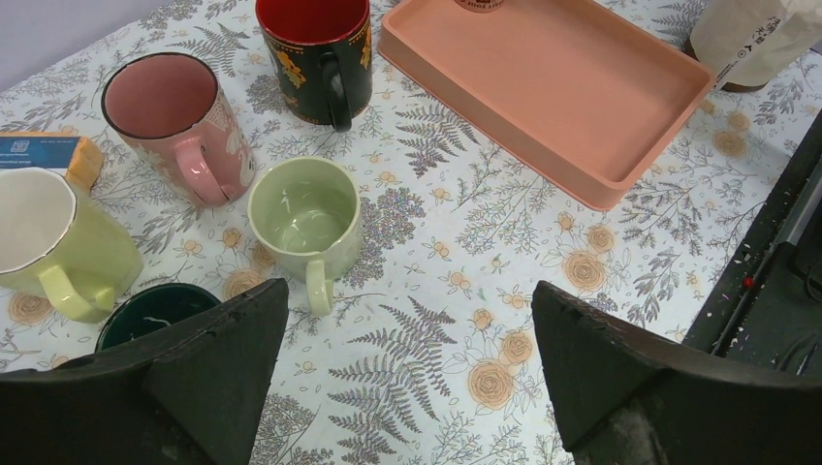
### The dark green mug at (x=170, y=302) is the destination. Which way should the light green cup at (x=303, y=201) be pushed: left or right?
left

### Which way must the light green mug at (x=70, y=256) move to reach the handle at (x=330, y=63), left or right?
right

### When the light green cup is moved to the pink mug at (x=167, y=110), does it go right or left in the photo?
left

### On the screen, which way vertically is the pink mug at (x=167, y=110) from the dark green mug at (x=170, y=302)? Up or down?
up

